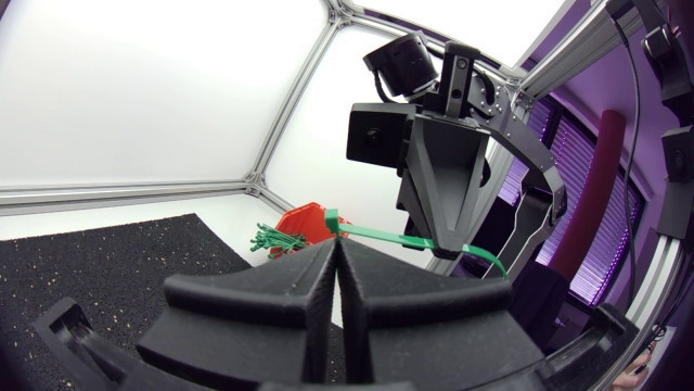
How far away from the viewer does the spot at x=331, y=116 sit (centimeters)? 83.3
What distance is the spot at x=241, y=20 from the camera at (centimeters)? 50.2
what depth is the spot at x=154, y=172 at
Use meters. 0.500
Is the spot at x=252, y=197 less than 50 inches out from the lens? yes
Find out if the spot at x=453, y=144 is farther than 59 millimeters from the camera yes
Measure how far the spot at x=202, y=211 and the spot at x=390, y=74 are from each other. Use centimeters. 58.3
